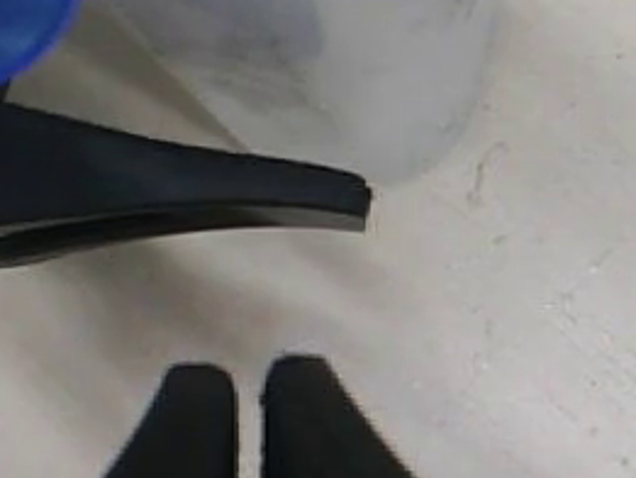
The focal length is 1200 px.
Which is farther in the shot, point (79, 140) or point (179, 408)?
point (79, 140)

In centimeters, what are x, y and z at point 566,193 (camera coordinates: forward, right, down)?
(26.7, 5.4, -1.0)

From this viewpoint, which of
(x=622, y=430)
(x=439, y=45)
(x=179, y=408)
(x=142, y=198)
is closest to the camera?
(x=179, y=408)

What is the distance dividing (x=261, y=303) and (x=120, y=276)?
0.116 ft

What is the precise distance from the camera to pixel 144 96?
0.294m

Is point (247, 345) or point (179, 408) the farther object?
point (247, 345)

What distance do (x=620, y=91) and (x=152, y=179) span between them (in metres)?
0.131

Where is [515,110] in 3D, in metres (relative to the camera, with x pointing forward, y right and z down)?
(0.274, 0.044, -0.029)

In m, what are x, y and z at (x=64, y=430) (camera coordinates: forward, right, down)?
(0.279, -0.059, 0.045)

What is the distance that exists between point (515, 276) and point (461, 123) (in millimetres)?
35

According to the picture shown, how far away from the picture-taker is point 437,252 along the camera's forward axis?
0.271 m

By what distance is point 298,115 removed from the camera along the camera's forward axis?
21.9cm

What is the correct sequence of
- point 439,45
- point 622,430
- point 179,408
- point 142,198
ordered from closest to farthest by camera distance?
1. point 179,408
2. point 142,198
3. point 439,45
4. point 622,430

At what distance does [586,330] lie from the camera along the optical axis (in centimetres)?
26.0

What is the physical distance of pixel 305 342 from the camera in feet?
0.895

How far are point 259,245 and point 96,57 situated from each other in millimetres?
66

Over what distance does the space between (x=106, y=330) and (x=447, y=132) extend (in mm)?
92

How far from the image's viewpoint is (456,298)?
0.269m

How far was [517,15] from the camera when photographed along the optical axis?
0.279 m

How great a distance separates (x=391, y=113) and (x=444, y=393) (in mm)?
71

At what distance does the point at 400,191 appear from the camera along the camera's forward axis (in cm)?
27.6

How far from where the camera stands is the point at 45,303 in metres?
0.286
